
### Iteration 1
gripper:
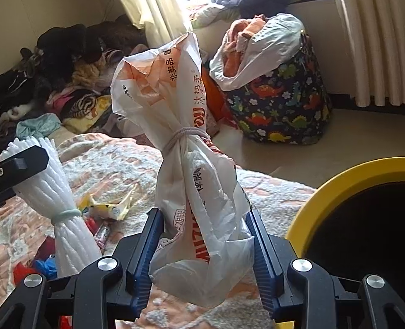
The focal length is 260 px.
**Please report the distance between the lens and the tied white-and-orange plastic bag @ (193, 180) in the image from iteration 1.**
approximately 0.11 m


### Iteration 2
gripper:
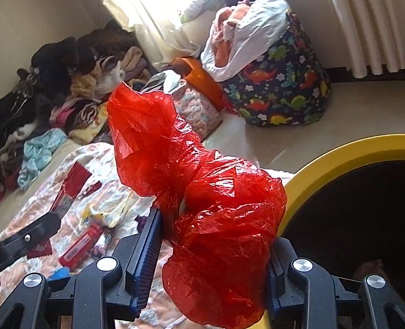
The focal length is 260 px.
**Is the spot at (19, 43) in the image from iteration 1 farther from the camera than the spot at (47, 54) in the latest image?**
yep


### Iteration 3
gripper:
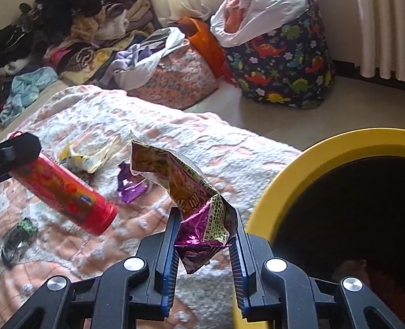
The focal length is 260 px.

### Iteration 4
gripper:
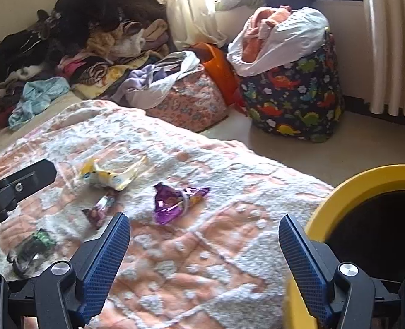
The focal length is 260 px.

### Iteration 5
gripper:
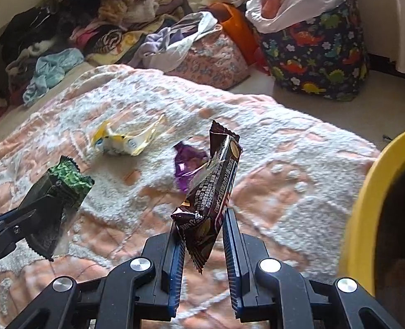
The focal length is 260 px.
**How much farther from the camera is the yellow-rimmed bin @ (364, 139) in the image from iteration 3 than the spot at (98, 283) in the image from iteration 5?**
0.13 m

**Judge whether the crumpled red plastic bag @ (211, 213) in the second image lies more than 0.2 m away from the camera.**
nope

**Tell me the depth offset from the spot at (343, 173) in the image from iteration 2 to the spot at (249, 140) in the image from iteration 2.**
approximately 1.08 m

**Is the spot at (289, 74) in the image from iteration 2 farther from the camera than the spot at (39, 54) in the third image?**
nope

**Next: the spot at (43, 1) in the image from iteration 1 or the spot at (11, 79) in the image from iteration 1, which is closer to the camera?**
the spot at (11, 79) in the image from iteration 1

